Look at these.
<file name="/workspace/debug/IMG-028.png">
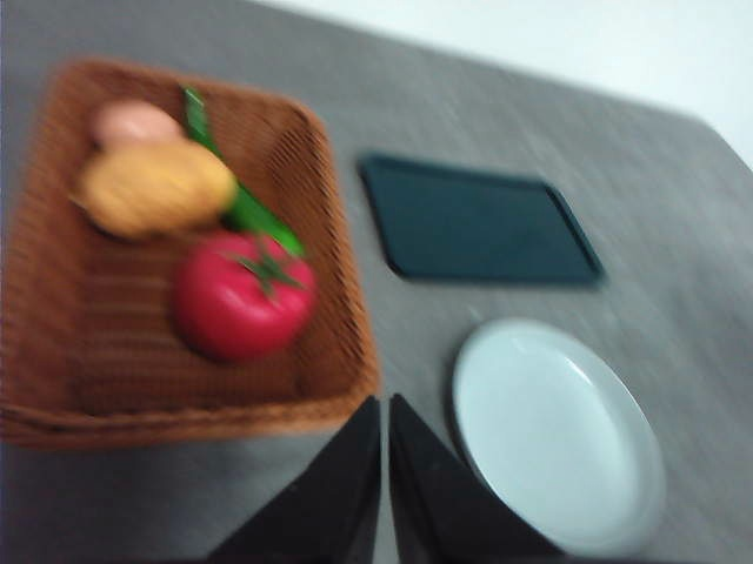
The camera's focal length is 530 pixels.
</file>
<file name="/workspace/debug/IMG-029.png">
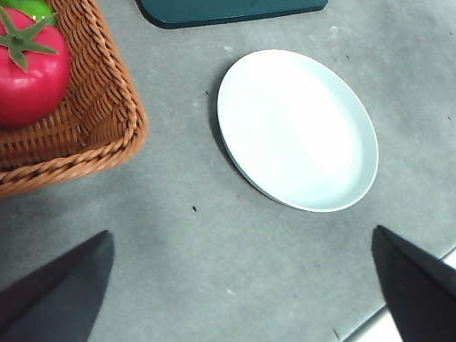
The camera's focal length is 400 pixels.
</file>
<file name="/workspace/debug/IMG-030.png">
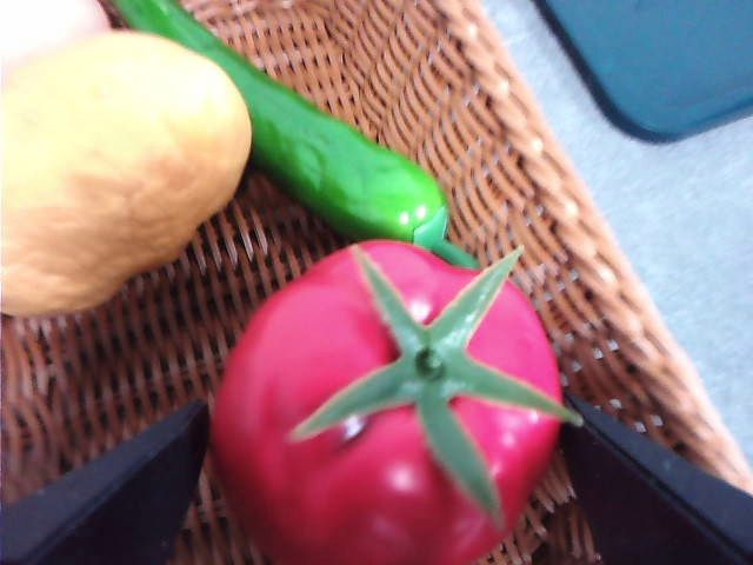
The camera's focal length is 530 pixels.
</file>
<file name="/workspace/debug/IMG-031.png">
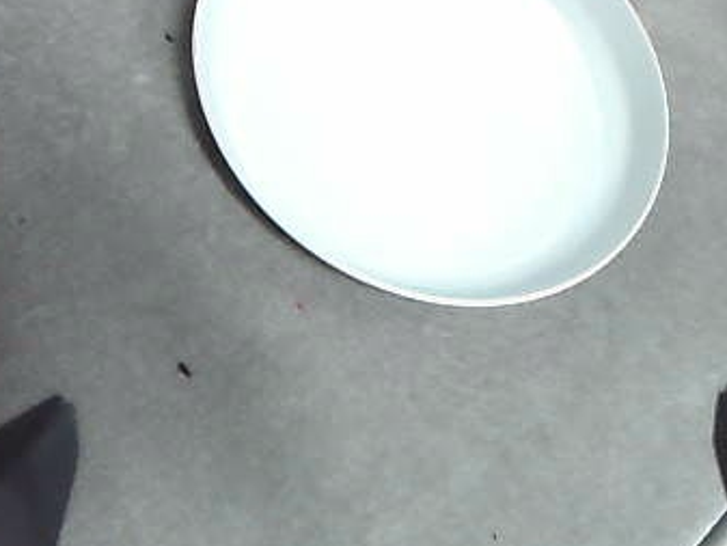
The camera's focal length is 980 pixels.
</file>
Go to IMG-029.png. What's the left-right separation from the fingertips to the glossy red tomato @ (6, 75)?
To line the gripper up with the glossy red tomato @ (6, 75), it needs to move 0.149 metres to the left.
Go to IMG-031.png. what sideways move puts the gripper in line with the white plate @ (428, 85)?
The left-right offset of the white plate @ (428, 85) with respect to the end effector is 0.010 metres to the right.
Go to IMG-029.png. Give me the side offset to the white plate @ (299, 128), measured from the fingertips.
To line the gripper up with the white plate @ (299, 128), it needs to move 0.058 metres to the right.
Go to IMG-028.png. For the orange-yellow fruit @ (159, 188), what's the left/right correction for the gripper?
Taken left-right from the claw, the orange-yellow fruit @ (159, 188) is located 0.143 metres to the left.
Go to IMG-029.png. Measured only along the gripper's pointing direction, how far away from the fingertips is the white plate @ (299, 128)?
The axial distance from the jaws to the white plate @ (299, 128) is 0.303 metres.
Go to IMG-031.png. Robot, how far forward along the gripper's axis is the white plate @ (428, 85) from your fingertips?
The forward offset of the white plate @ (428, 85) from the gripper's fingertips along the gripper's axis is 0.263 metres.
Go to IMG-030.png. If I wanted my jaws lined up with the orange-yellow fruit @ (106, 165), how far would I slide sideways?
Seen from the wrist camera, the orange-yellow fruit @ (106, 165) is offset from the fingertips by 0.073 metres to the left.
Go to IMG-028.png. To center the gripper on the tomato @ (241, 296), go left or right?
In the photo, the tomato @ (241, 296) is found to the left of the gripper.
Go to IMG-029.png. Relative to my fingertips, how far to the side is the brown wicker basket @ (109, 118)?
Seen from the wrist camera, the brown wicker basket @ (109, 118) is offset from the fingertips by 0.102 metres to the left.
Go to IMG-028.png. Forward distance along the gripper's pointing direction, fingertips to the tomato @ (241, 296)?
Looking down the gripper's axis, the fingertips are behind the tomato @ (241, 296) by 0.171 metres.
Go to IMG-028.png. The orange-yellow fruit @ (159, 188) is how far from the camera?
The camera is separated from the orange-yellow fruit @ (159, 188) by 0.338 metres.
